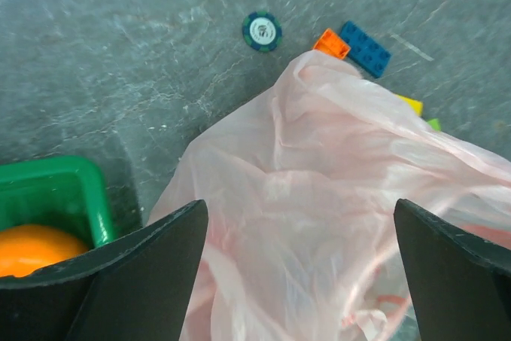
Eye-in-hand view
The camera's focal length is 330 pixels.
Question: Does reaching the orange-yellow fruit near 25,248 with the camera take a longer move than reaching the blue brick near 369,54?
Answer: No

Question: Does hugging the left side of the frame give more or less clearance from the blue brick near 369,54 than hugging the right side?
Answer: More

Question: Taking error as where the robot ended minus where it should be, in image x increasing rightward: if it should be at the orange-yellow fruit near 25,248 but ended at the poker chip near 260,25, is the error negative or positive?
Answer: Positive

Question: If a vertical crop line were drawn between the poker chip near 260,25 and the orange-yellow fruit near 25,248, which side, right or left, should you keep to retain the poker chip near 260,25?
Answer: Right

